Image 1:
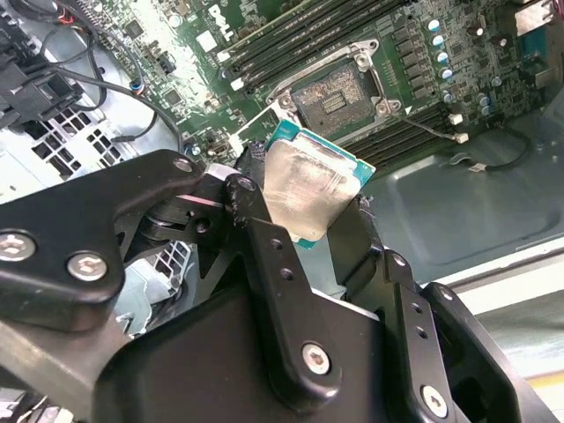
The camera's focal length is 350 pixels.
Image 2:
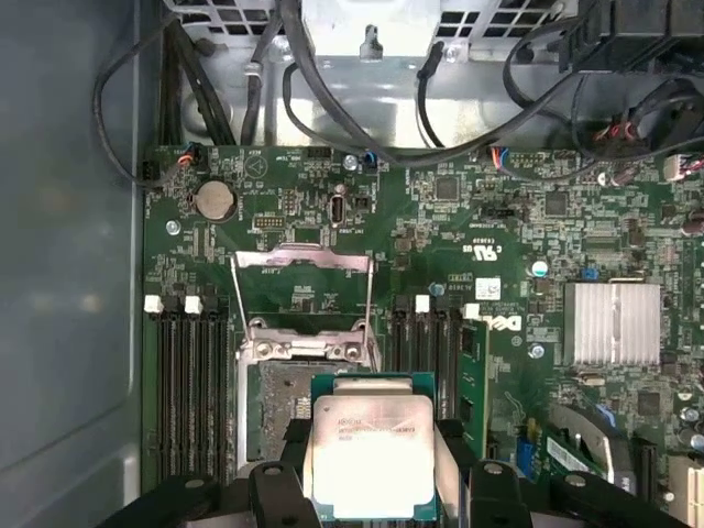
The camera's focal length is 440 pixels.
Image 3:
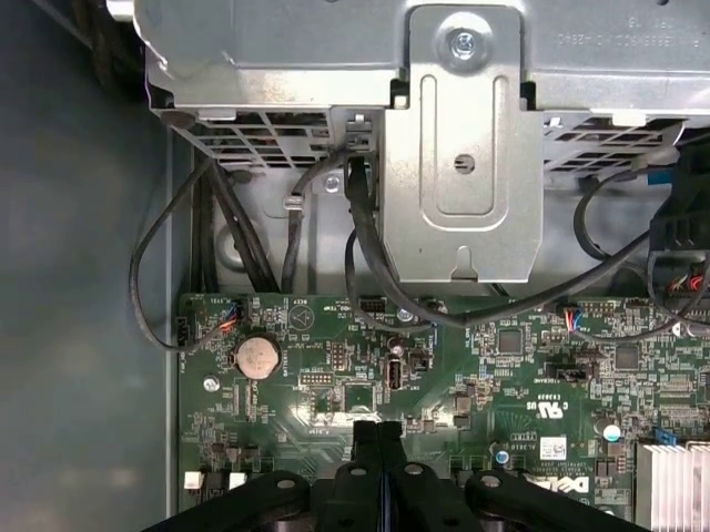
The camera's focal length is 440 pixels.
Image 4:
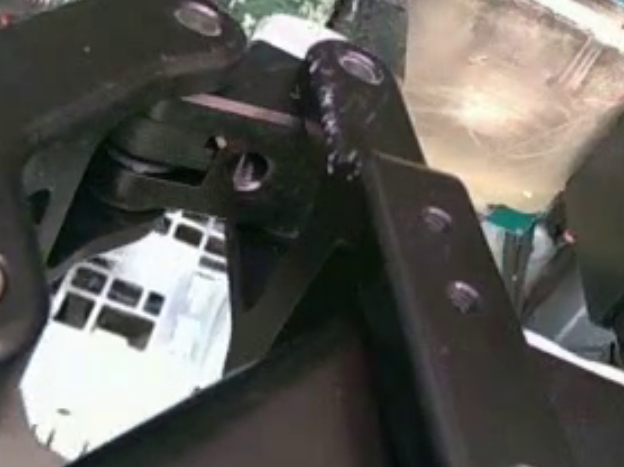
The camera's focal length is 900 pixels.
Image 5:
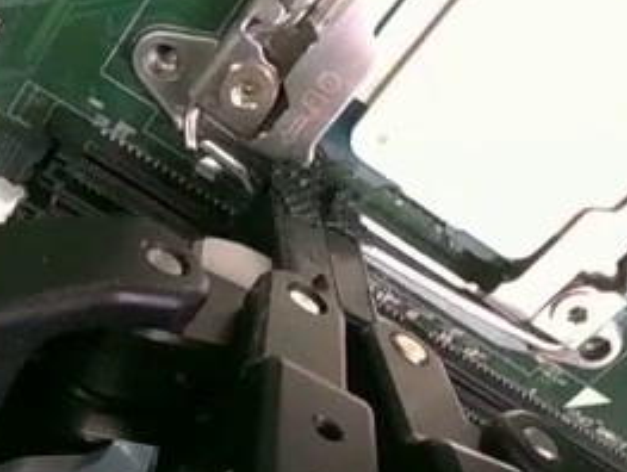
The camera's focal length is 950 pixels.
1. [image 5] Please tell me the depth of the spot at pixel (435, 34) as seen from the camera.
Approximately 13.9 centimeters
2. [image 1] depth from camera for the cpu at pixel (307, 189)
Approximately 14.7 centimeters
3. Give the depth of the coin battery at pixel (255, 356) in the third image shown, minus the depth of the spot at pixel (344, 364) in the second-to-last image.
13.2 centimeters
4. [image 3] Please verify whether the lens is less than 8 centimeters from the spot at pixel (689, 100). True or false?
False
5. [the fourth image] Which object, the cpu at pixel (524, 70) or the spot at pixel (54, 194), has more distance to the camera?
The cpu at pixel (524, 70)
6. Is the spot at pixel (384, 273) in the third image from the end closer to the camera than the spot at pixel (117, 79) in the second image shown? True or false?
True
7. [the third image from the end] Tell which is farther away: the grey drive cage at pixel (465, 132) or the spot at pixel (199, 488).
The spot at pixel (199, 488)
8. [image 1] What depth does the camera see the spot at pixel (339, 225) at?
Approximately 15.1 centimeters
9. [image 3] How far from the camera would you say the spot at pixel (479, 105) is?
Approximately 13.2 centimeters
